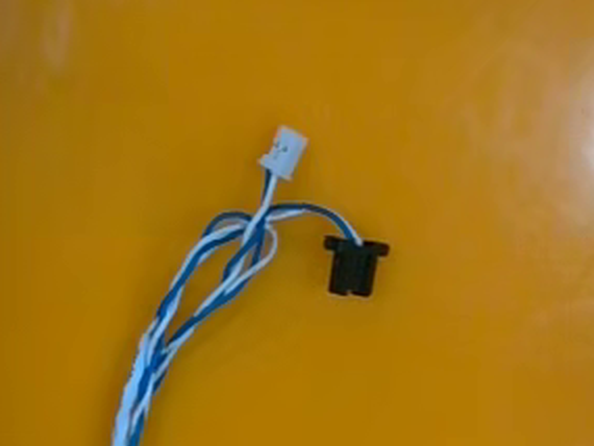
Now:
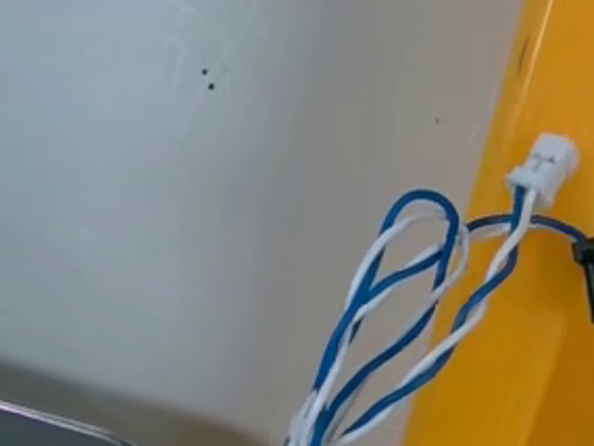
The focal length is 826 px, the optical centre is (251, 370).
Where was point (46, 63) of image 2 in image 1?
out of view
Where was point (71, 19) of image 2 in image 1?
out of view
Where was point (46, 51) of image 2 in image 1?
out of view
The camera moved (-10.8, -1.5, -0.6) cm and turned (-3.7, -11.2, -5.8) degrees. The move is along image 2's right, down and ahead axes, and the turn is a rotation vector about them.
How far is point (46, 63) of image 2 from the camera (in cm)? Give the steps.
Same point in image 1: out of view, so can't triangulate
Depth by eye ≈ 18.3 cm
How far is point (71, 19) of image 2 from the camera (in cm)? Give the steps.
Same point in image 1: out of view, so can't triangulate
Depth by eye ≈ 18.0 cm
